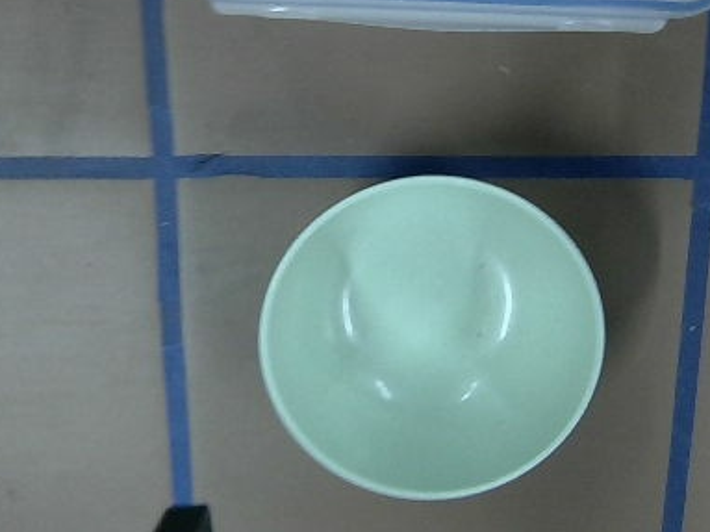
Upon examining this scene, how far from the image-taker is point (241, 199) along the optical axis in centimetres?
36.9

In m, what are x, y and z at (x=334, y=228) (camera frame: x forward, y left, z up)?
(0.342, 0.008, 0.015)

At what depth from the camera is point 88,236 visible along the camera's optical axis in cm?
37.9

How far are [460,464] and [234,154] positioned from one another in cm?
15.7

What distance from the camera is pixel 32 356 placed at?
1.297ft

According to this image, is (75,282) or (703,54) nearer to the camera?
(703,54)

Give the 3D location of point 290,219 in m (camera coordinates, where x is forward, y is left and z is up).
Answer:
(0.370, 0.028, 0.020)

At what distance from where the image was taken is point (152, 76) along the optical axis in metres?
0.36

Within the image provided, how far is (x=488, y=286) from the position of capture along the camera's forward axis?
14.01 inches

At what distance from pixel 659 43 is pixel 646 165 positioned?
5.1cm

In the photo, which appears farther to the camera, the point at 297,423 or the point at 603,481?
the point at 603,481

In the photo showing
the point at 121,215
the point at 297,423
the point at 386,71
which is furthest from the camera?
the point at 121,215

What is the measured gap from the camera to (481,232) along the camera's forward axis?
348 mm

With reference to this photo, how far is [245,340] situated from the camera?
387mm

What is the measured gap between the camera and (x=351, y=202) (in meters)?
0.32

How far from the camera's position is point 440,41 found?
346 millimetres

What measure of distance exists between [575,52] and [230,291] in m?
0.18

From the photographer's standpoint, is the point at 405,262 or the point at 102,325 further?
the point at 102,325

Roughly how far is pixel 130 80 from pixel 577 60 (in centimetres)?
18.5

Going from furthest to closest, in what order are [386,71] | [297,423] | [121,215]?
[121,215] > [386,71] > [297,423]

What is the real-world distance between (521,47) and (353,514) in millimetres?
224

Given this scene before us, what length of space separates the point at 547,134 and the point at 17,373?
0.840ft

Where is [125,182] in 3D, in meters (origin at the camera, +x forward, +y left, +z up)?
(0.371, 0.097, 0.036)
